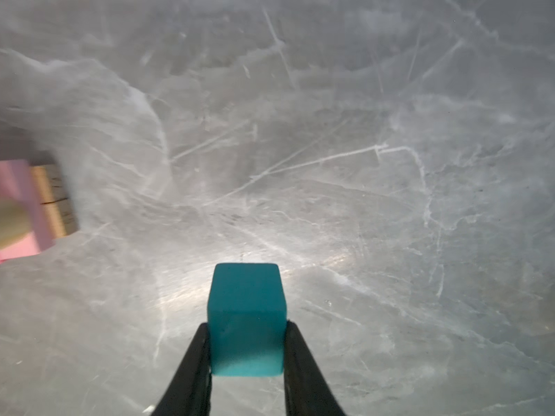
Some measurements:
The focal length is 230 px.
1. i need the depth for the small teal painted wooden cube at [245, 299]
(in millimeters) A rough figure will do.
Around 88 mm.
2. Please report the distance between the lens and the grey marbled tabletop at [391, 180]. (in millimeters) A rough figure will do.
Around 183 mm.
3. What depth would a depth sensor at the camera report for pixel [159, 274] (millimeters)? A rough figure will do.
Around 183 mm.
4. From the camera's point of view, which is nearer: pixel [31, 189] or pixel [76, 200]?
Pixel [31, 189].
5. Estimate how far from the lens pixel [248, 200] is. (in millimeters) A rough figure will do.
Around 175 mm.
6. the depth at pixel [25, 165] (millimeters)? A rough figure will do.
Around 134 mm.
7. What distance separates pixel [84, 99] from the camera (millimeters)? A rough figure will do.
Around 145 mm.
